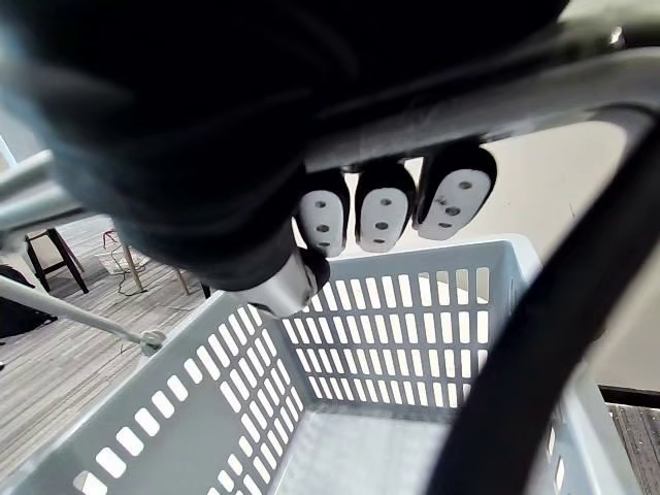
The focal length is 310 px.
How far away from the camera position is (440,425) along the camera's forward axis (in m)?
0.317

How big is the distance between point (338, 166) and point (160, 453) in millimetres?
238

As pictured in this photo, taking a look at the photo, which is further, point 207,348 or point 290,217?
point 207,348

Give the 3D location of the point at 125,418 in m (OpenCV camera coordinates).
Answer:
(-0.125, 0.101, 0.197)

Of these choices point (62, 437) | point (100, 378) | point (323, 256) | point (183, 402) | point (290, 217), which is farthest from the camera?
point (100, 378)

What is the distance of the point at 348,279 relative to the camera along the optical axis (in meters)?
0.292

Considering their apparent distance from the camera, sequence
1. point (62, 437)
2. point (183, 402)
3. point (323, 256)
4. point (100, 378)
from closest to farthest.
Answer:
point (323, 256), point (62, 437), point (183, 402), point (100, 378)

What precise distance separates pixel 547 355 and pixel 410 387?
30.0cm

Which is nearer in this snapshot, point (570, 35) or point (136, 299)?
point (570, 35)

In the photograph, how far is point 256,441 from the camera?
0.990 ft

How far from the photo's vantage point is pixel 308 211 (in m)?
0.085

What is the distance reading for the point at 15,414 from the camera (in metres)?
1.159

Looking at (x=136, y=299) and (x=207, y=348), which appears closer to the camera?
(x=207, y=348)

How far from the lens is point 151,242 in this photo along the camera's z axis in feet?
0.212

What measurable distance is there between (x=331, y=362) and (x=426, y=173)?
0.987ft

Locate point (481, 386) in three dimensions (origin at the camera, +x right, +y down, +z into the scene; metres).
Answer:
(0.031, 0.025, 0.060)

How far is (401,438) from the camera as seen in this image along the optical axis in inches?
12.85

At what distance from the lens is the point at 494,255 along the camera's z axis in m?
0.244

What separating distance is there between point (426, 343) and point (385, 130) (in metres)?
0.272

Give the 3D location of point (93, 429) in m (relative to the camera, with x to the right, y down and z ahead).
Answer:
(-0.135, 0.101, 0.182)

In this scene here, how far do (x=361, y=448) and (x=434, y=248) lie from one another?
0.231 metres

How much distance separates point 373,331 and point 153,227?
276 millimetres

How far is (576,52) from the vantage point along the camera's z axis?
0.049m
